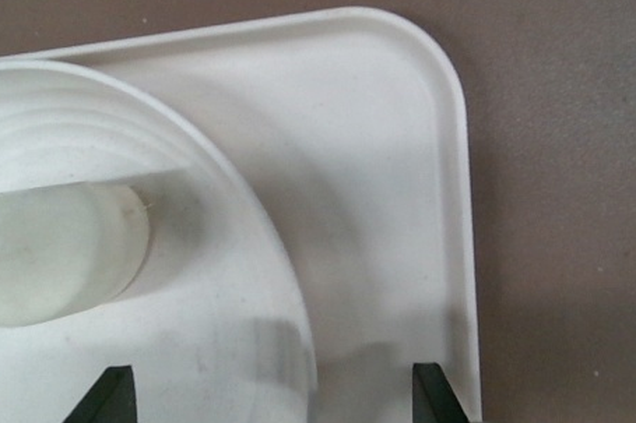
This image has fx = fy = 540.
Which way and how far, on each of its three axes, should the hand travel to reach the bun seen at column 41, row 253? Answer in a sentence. Move 6.5 cm to the left, 4.1 cm up and 0.6 cm back.
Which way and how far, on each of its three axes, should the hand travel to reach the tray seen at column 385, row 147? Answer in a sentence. Move 3.5 cm to the right, 7.0 cm up and 1.5 cm forward.
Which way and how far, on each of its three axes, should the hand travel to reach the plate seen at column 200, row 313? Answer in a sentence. Move 2.7 cm to the left, 1.1 cm up and 2.7 cm forward.
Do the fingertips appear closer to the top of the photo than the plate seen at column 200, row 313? No.
